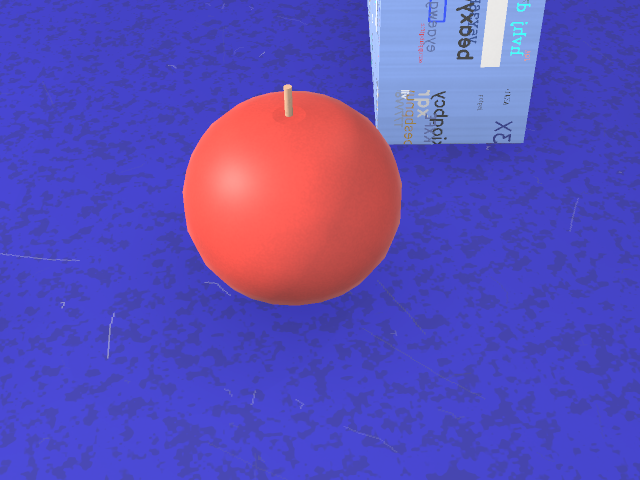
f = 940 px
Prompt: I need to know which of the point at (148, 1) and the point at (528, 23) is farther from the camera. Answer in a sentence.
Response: It would be the point at (148, 1).

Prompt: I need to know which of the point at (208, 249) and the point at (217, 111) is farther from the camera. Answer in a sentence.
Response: It would be the point at (217, 111).

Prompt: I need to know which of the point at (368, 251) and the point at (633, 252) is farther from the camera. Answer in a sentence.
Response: It would be the point at (633, 252).

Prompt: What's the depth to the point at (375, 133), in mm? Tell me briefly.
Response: Looks like 301 millimeters.

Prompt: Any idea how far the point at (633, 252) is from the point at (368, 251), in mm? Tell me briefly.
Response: approx 109 millimeters

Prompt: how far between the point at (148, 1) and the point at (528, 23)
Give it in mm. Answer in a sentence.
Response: My estimate is 221 millimeters.

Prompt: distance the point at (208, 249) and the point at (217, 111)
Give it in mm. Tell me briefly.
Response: roughly 131 millimeters

